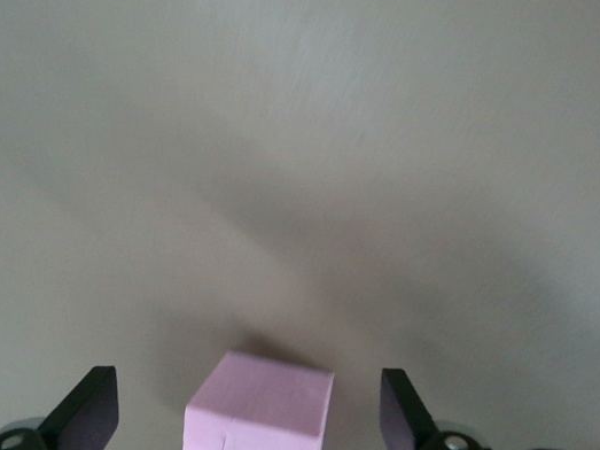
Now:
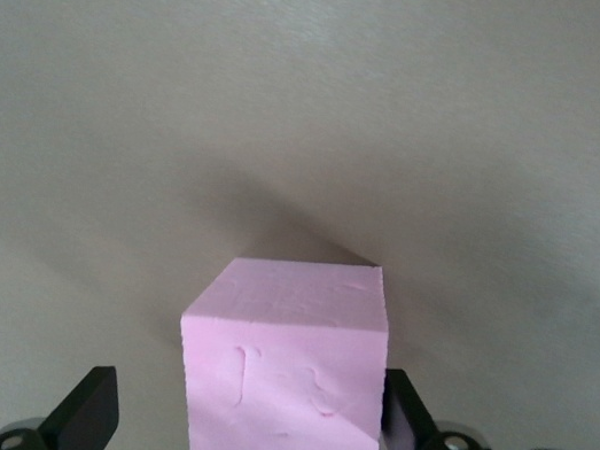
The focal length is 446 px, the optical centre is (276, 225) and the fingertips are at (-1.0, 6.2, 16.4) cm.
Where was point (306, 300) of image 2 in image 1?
[272, 402]
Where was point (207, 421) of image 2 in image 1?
out of view
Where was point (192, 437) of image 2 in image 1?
out of view
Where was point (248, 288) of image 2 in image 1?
[233, 386]
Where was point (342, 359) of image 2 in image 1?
out of view
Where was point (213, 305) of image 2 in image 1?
[208, 400]
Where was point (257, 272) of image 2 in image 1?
[242, 370]
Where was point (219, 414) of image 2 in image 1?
out of view
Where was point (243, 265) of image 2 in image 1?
[233, 361]
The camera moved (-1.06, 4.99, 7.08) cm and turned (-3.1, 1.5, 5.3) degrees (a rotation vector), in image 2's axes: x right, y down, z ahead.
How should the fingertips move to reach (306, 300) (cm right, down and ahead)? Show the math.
Match in image 1: (272, 402)
Lens distortion: small
Corrected for the turn = (272, 402) rotated by (3.1, -1.5, -5.3) degrees = (275, 375)
Parallax in y = 375 - 300 = 75 px
Pixels from centre = 375 - 225 = 150 px
Depth = (focal length * move down - pixels from centre * move ahead) / parallax = (446 * 4.99 - 150 * 7.08) / 75 = (2225.54 - 1062) / 75 = 1163.54 / 75 = 15.5 cm
Right of the camera = (x - centre x) * depth / focal length = (306 - 276) * 15.5 / 446 = 1.0 cm
Down from the camera = (y - centre y) * depth / focal length = (300 - 225) * 15.5 / 446 = 2.6 cm
From the fingertips = (right, down, depth) - fingertips = (1.0, 2.6, 15.5) - (-1.0, 6.2, 16.4) = (2.0, -3.6, -0.9) cm
Would the fingertips close on that exact spot? no
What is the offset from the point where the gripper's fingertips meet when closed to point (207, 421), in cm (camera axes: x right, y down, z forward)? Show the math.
Match in image 1: out of view, so can't triangulate
Estimated depth ≈ 14.6 cm
Right of the camera = (x - centre x) * depth / focal length = (207 - 276) * 14.6 / 446 = -2.3 cm
Down from the camera = (y - centre y) * depth / focal length = (421 - 225) * 14.6 / 446 = 6.4 cm
From the fingertips = (right, down, depth) - fingertips = (-2.3, 6.4, 14.6) - (-1.0, 6.2, 16.4) = (-1.3, 0.2, -1.8) cm
Would the fingertips close on that exact spot? yes
